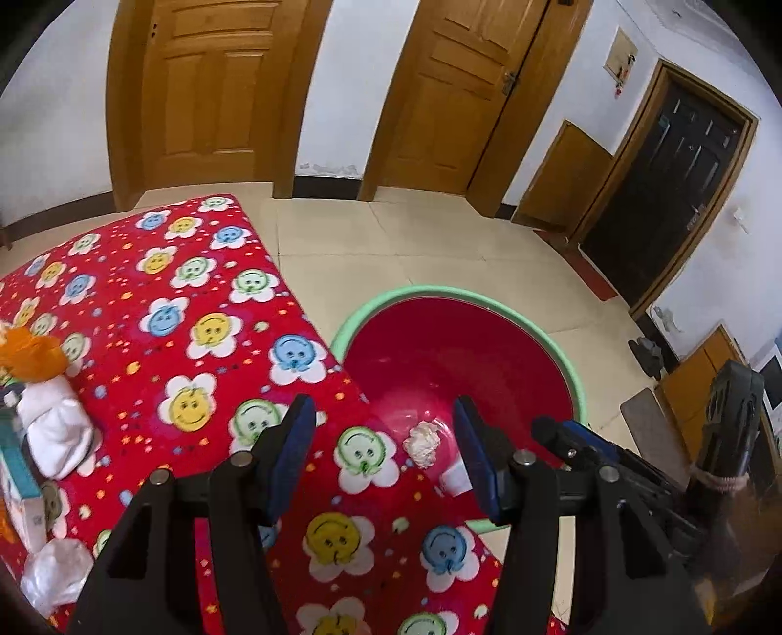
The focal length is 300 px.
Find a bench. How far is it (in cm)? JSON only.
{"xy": [147, 293], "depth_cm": 17.7}
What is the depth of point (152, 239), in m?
0.21
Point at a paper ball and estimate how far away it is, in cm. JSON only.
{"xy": [423, 442], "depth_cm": 38.4}
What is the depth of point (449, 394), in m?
0.43
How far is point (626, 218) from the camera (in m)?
1.73
